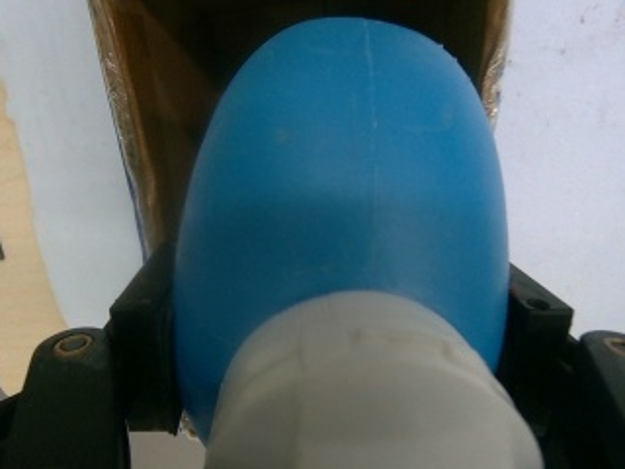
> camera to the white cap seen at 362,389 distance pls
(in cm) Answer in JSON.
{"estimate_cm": 5.0}
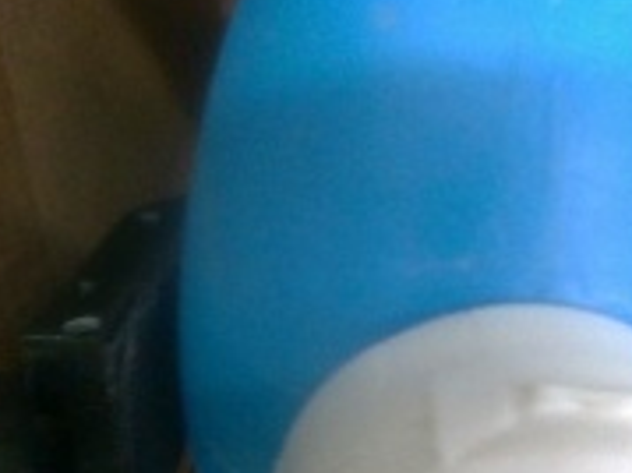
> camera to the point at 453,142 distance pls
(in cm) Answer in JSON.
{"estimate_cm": 6.1}
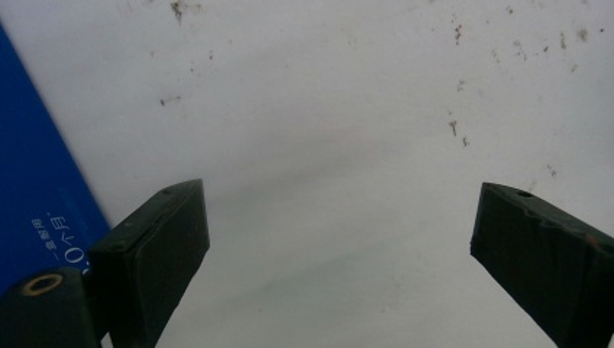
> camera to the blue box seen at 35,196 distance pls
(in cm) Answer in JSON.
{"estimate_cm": 12.4}
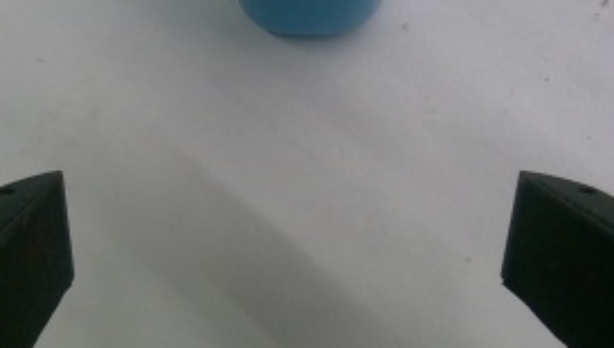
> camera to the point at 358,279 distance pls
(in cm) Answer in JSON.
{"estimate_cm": 14.1}
